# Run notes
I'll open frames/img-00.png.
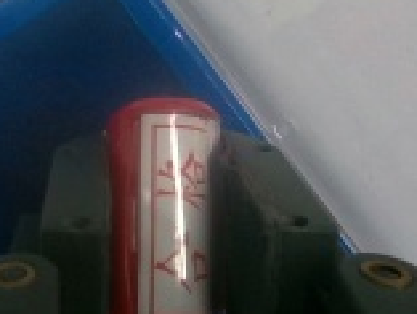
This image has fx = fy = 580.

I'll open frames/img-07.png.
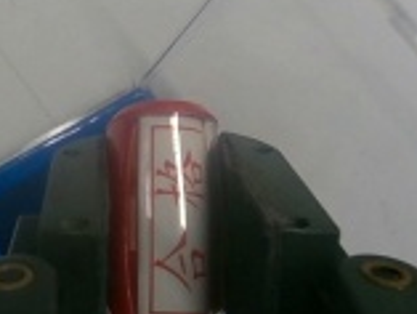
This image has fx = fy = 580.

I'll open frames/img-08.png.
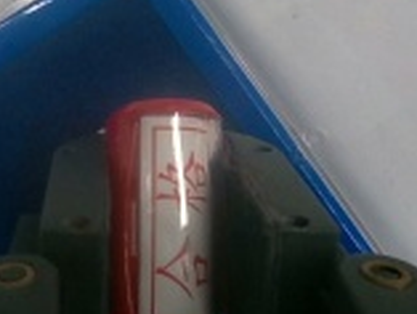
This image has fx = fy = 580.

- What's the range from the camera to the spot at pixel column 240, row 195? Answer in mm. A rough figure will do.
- Approx. 86 millimeters.
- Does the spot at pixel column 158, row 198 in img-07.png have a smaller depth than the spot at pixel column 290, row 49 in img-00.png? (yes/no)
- Yes.
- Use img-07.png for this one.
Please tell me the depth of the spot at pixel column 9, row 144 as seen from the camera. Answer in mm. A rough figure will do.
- Approx. 205 millimeters.
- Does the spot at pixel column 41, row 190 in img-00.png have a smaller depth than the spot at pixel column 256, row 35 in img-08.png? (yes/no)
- Yes.
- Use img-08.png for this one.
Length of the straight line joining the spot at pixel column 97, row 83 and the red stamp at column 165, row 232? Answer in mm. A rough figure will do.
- Approx. 56 millimeters.
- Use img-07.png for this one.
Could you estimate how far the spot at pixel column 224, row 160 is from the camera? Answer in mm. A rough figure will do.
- Approx. 93 millimeters.
